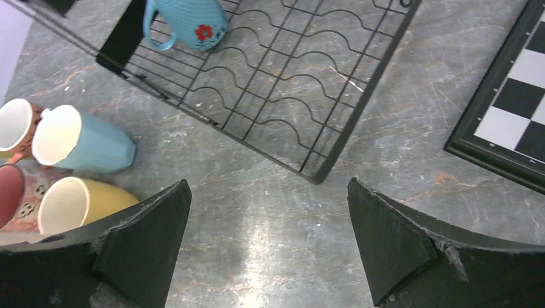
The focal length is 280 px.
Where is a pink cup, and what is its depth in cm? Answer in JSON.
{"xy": [25, 181], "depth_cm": 35.1}
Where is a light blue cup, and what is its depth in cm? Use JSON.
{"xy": [195, 19], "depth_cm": 38.2}
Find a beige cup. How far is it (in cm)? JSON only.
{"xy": [69, 215], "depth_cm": 37.1}
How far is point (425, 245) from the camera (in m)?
0.075
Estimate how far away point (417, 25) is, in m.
0.367
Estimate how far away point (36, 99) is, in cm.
56.9
